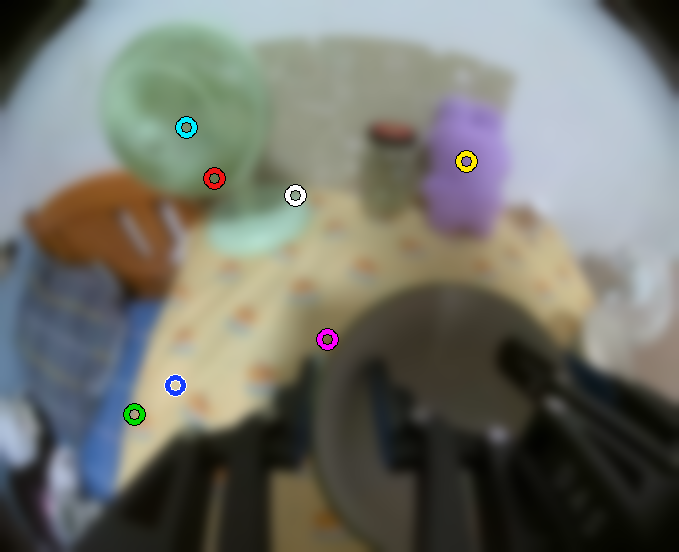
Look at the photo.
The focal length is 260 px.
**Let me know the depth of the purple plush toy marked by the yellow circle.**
approx. 30.1 cm

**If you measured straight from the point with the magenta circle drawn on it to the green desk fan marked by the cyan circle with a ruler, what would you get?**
approx. 25.3 cm

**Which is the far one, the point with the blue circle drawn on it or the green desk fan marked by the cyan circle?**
the point with the blue circle drawn on it

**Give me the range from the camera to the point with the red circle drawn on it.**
approx. 22.7 cm

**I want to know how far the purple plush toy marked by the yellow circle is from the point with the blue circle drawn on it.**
approx. 46.6 cm

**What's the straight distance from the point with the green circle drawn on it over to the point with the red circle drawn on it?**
approx. 28.0 cm

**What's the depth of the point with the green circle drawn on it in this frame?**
approx. 20.6 cm

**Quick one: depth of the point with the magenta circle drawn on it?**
approx. 28.0 cm

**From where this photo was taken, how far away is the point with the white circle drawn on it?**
approx. 40.2 cm

